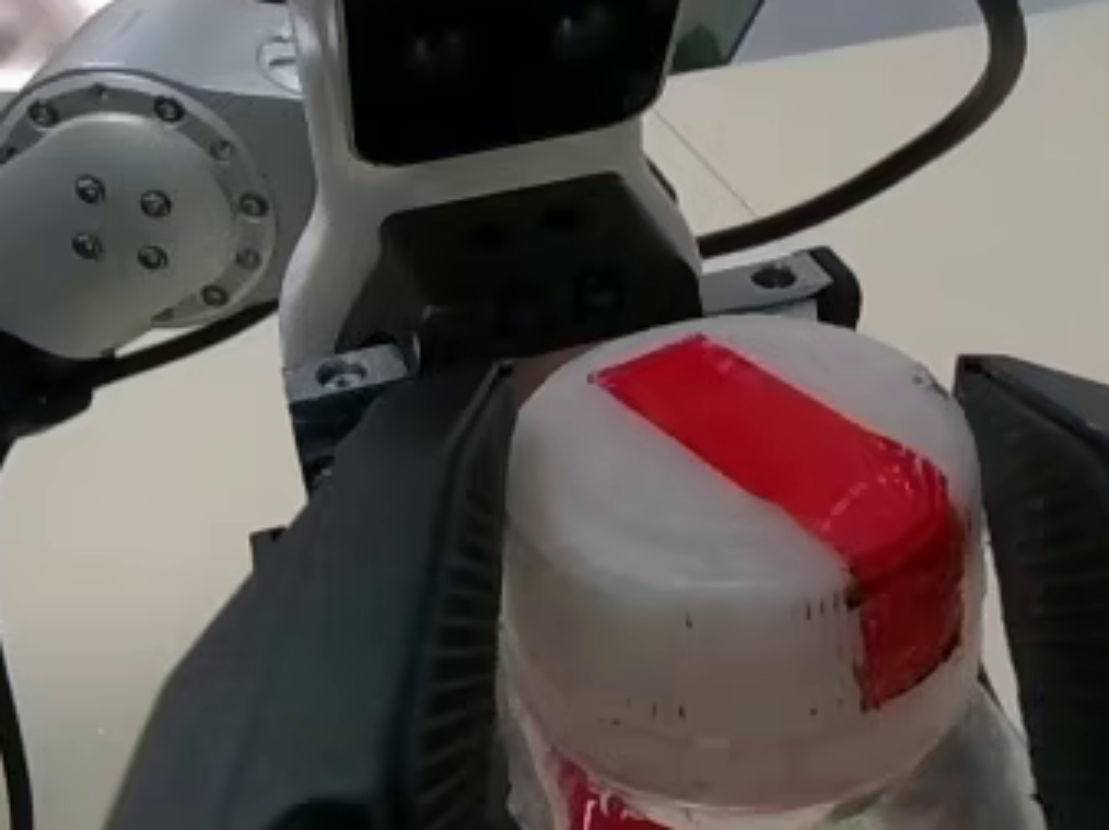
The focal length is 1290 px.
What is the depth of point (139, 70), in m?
0.25
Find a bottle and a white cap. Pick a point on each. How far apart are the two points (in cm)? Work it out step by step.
Bottle: at (779, 818), depth: about 9.4 cm
White cap: at (743, 493), depth: about 9.0 cm
Gap in the image plane: about 2.5 cm
Depth gap = 9.4 - 9.0 = 0.4 cm
Straight-line distance = sqrt(gap in the image plane^2 + depth gap^2) = sqrt(2.5^2 + 0.4^2) = 2.5 cm
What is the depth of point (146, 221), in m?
0.25
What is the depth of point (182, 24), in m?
0.27
